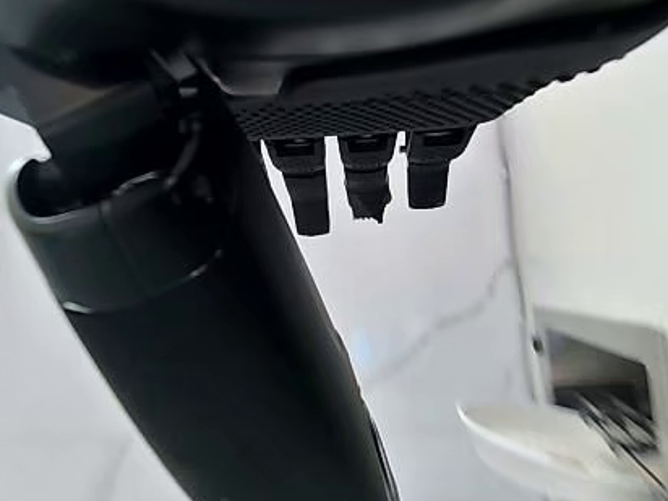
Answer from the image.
Determine whether the spot at <603, 445> is positioned at a distance of less than 0.7 m from the camera. -> yes
From where the camera stands, is the spot at <72, 115> or the spot at <466, 328> closer? Reply in plain English. -> Of the spot at <466, 328> and the spot at <72, 115>, the one nearer the lens is the spot at <72, 115>.
What depth would a depth sensor at the camera report for the spot at <214, 415>? Reply in plain English. -> The distance from the camera to the spot at <214, 415> is 0.066 m.
What's the camera depth reading for the spot at <162, 454>? Reply in plain English. -> The camera is separated from the spot at <162, 454> by 0.069 m.
If I'm looking through this camera, how far away is the spot at <253, 106>? Reply in plain English. -> The range from the camera to the spot at <253, 106> is 0.064 m.
How far is the spot at <313, 300> from me, looking through this camera? Reply in plain English. -> The estimated depth of the spot at <313, 300> from the camera is 0.071 m.
